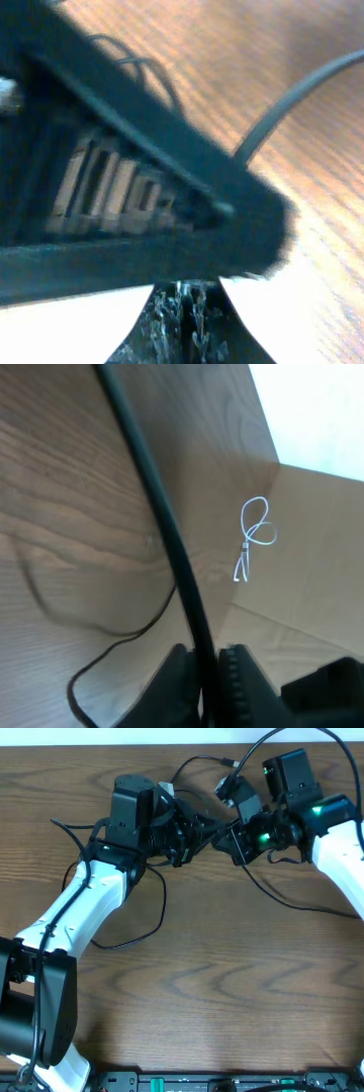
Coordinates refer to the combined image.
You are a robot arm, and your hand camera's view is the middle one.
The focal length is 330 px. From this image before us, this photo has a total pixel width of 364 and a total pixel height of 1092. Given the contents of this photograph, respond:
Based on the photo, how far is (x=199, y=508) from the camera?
51.5 centimetres

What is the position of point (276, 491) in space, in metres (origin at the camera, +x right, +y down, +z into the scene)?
(0.261, -0.149, 0.885)

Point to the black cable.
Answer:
(154, 491)

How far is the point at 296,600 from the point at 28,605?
0.696 meters

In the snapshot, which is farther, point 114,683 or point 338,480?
point 338,480

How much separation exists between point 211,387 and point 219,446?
0.097 m

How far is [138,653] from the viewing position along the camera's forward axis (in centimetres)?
49.0

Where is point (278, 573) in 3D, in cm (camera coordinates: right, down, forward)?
(25.7, 7.4, 85.3)

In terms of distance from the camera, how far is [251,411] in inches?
22.62

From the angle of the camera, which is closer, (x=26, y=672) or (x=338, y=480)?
(x=26, y=672)

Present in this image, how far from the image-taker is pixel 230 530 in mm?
697

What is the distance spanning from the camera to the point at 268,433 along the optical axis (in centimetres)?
71.1

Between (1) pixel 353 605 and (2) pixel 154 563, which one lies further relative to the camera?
(1) pixel 353 605

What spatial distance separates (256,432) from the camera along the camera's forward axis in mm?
633

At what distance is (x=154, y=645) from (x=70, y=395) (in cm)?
39.2

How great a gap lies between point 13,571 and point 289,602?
2.346ft

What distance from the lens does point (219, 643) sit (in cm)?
89.2

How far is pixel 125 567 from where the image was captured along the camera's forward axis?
38.4 cm
